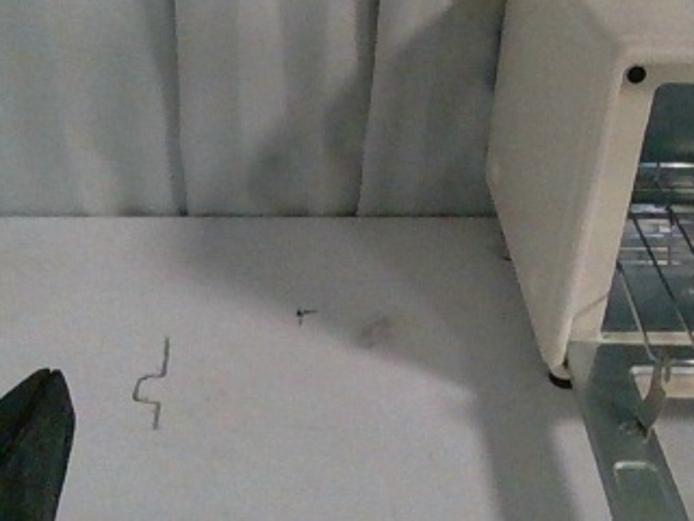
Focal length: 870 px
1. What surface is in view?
It is a plain white, flat surface.
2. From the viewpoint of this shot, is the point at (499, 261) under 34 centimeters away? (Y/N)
N
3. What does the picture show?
A pale toaster oven with its door open stands on a white surface, with a thin zigzag shape and a small dark mark nearby and a dark gripper tip at the left edge.
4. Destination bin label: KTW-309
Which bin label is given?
KTW-309
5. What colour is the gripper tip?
The gripper tip is black.
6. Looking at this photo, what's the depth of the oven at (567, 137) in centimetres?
41.2
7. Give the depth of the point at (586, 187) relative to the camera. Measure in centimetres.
38.9
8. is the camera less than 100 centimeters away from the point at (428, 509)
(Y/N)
Y
